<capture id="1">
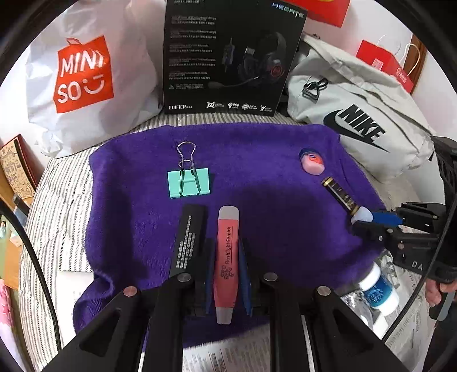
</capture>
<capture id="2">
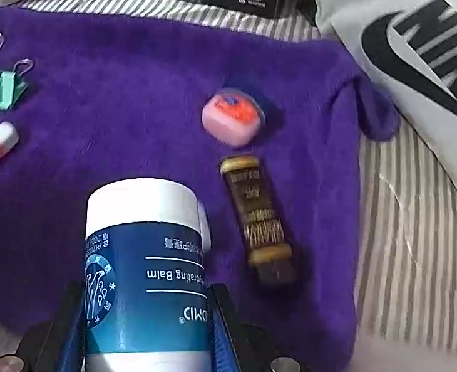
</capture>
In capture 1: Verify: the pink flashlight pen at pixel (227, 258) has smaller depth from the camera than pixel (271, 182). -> Yes.
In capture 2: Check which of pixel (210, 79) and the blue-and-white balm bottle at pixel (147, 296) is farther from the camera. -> Pixel (210, 79).
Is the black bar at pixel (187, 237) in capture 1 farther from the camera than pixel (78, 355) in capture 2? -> Yes.
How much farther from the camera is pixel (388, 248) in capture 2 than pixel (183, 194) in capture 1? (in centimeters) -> 4.1 cm.
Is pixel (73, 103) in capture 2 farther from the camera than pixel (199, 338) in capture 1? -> Yes.
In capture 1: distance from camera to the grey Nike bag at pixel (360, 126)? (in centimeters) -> 22.8 cm.
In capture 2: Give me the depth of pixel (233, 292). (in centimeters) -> 18.4 cm.
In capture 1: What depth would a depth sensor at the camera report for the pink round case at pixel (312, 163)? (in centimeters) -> 21.3 cm.
